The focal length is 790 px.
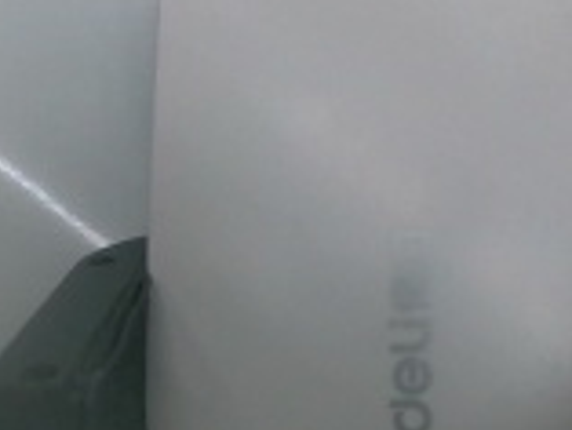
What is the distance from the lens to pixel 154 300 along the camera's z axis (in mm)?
90

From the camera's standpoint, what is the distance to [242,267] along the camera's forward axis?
8.9 cm

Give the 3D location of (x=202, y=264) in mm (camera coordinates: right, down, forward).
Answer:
(-9, 6, 89)

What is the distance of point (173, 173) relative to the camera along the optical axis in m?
0.09

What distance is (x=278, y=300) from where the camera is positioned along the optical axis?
8.7cm

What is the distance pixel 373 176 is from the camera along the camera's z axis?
8.8 centimetres

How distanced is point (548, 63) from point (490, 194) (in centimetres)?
1.7

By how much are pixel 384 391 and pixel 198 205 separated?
0.096ft

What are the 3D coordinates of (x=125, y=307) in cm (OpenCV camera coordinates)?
(-1.7, 1.0, 8.4)

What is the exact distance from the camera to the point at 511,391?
84 millimetres

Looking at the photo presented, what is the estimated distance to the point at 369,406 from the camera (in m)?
0.09

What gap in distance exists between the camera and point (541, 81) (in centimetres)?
9.0

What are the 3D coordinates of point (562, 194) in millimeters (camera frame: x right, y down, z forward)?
(31, -2, 88)

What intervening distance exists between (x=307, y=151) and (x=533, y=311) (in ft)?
0.10

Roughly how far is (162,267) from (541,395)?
4.4cm

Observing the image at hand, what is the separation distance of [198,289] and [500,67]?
0.140ft

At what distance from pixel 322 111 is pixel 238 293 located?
0.074 ft

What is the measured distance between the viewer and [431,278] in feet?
0.28
